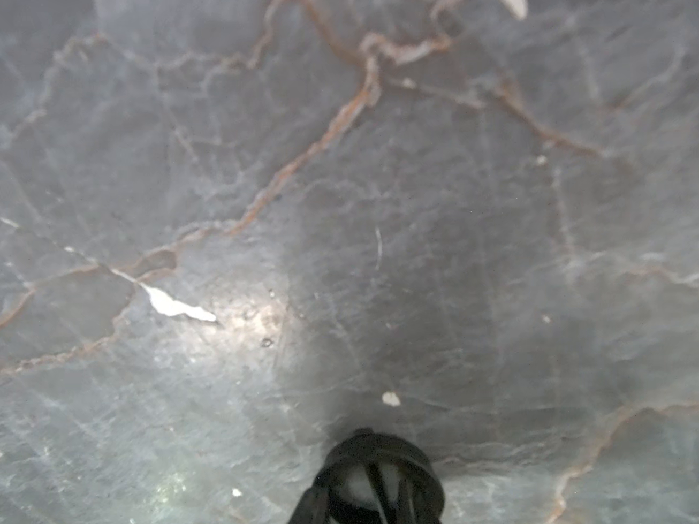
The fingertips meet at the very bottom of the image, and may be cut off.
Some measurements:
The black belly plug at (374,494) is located 0.4cm from the end effector's fingertips.
